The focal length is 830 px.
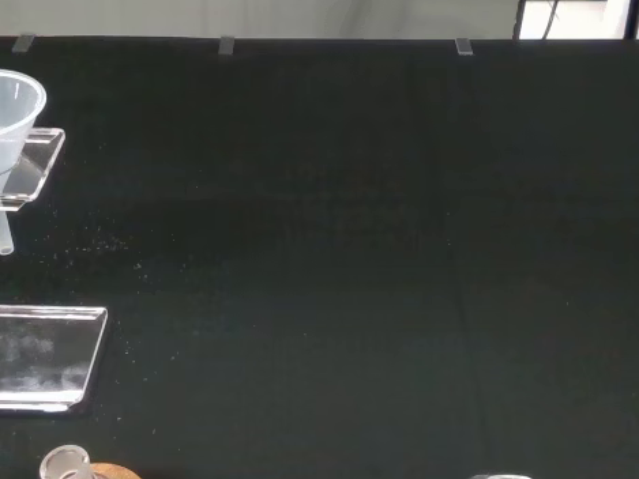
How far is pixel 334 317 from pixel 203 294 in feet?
0.372

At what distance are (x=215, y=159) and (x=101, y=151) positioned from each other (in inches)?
4.69

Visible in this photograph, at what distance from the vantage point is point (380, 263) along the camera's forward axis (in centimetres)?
74.3

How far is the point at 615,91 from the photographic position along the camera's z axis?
0.984 m

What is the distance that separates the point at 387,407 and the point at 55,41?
2.219ft

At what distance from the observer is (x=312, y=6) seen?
4.728 feet

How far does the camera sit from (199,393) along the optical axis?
625 mm

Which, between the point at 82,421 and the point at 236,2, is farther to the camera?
the point at 236,2

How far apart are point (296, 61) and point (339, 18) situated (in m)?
0.478

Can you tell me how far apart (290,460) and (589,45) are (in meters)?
0.731

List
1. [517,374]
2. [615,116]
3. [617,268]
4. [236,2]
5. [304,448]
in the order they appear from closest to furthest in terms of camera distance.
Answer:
[304,448]
[517,374]
[617,268]
[615,116]
[236,2]

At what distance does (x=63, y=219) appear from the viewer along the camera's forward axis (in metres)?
0.777

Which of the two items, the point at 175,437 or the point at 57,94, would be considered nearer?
the point at 175,437

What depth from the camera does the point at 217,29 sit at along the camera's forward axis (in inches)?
57.24

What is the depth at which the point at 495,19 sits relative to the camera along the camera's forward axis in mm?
1491

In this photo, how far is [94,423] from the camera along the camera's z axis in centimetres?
60.2

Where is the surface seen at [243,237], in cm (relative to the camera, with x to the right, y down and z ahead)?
(-7.0, -0.2, 76.5)

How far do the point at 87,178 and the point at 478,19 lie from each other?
0.903 m

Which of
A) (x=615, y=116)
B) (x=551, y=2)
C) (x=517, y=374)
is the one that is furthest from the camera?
(x=551, y=2)

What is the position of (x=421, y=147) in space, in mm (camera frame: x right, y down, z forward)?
(109, -98, 887)

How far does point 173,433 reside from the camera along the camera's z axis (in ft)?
1.959

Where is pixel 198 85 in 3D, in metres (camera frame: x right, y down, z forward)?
(-0.142, -0.181, 0.973)

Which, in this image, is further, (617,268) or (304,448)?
(617,268)
